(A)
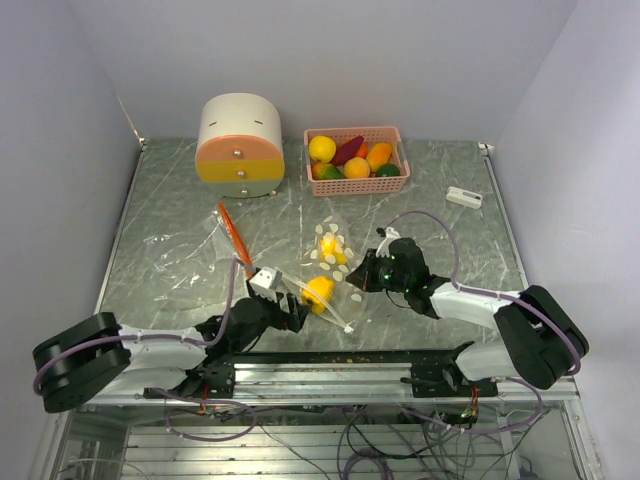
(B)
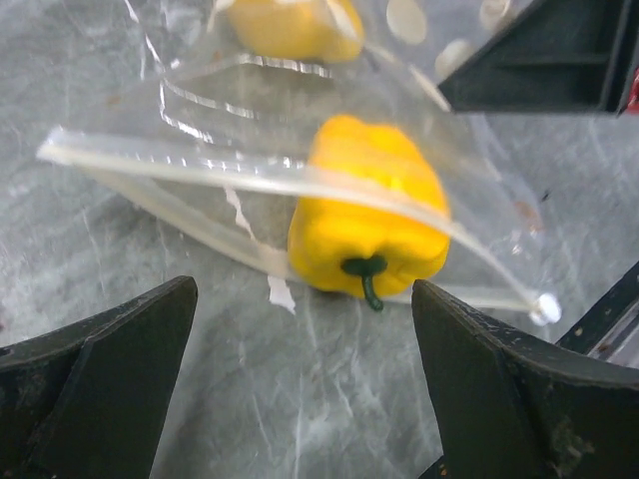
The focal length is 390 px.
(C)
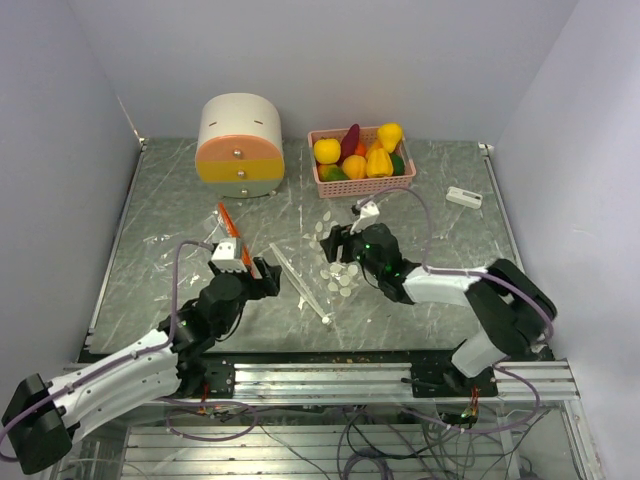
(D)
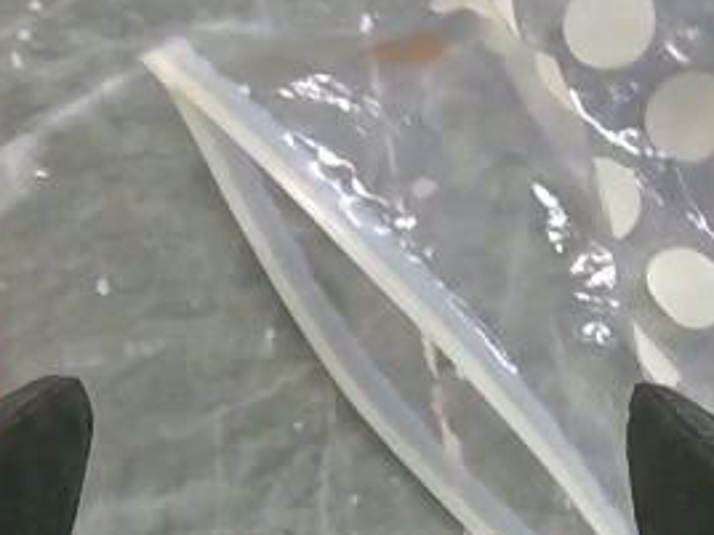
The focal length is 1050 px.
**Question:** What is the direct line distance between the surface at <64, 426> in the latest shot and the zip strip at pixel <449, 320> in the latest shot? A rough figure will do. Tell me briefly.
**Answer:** Looks like 18 cm.

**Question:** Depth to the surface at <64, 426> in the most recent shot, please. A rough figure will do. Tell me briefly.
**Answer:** 14 cm or so.

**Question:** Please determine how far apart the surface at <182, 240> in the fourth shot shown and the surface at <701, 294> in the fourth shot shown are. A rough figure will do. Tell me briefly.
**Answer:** Around 18 cm.

